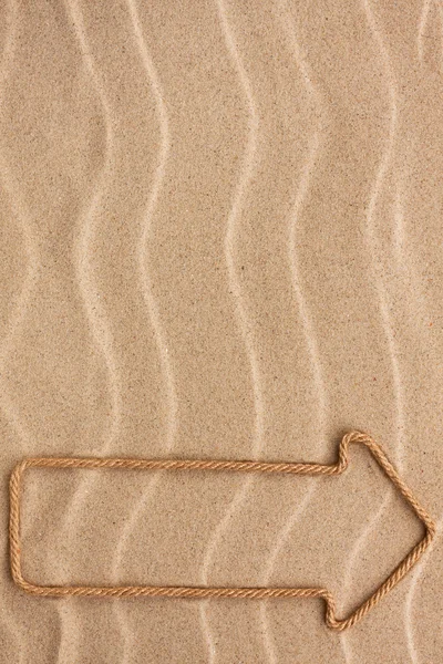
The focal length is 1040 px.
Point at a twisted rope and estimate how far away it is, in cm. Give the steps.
Location: (225, 468)
Edges: (9, 525), (434, 531)
Size in the image = √((434 - 9)² + (531 - 525)²) = 425 px
Real size ≈ 30.0 cm
Depth = focal length · real size / size in the image = 1040 · 30.0 / 425 = 73.4 cm
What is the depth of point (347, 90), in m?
0.758
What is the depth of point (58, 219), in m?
0.740
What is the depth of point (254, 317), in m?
0.750
